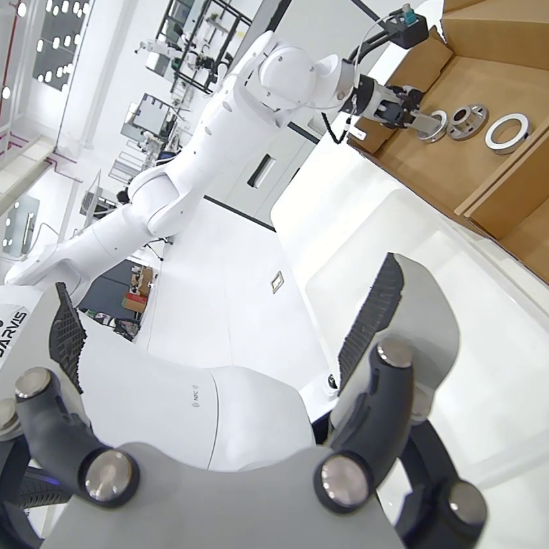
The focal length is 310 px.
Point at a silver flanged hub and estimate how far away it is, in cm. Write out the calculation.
Pixel: (469, 119)
Opposite edges: (450, 137), (483, 105)
Apparent size = √((483 - 450)² + (137 - 105)²) = 46 px
Real size ≈ 5.9 cm
Depth = focal length · real size / apparent size = 310 · 5.9 / 46 = 39.8 cm
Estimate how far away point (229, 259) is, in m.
3.438
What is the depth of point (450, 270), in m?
0.385
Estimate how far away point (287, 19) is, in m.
0.806
